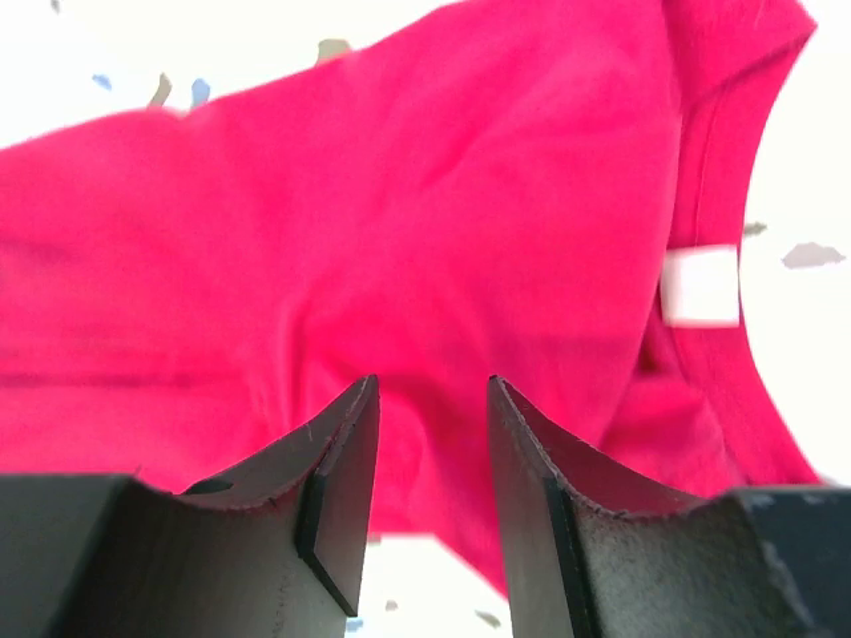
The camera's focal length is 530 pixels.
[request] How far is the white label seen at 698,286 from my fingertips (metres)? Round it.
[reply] about 0.11 metres
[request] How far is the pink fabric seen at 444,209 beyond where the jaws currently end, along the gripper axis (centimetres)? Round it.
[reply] about 5 centimetres
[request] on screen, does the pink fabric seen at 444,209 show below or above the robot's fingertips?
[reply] above
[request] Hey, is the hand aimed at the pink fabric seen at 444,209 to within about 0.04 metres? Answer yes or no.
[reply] yes
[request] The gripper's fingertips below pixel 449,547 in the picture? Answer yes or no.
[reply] no
